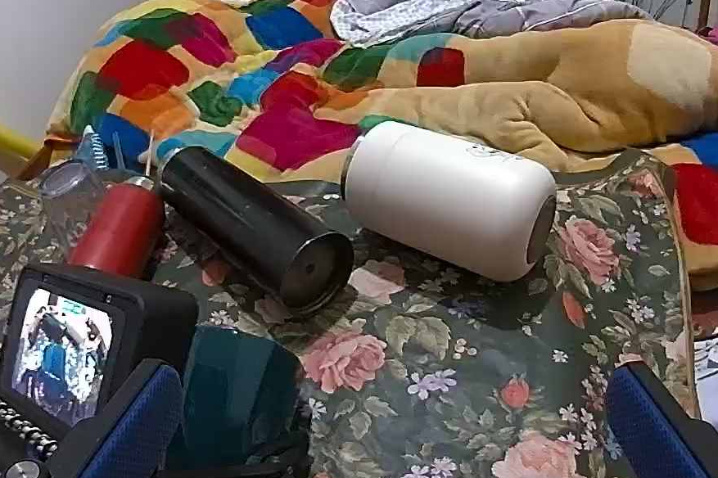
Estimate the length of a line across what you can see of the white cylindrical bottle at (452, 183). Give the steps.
Actual size ≈ 8.0 cm
Opposite edges: (426, 252), (470, 141)
Apparent size = sqrt((470 - 426)^2 + (252 - 141)^2) = 119 px
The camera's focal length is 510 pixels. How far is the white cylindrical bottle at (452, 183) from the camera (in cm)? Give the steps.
Depth = focal length * actual size / apparent size = 510 * 8.0 / 119 = 34.3 cm
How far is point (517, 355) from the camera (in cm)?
30.3
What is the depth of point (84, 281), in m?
0.16
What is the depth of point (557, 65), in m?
0.67
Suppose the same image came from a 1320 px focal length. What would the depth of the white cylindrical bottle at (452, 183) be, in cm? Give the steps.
Depth = focal length * actual size / apparent size = 1320 * 8.0 / 119 = 88.7 cm
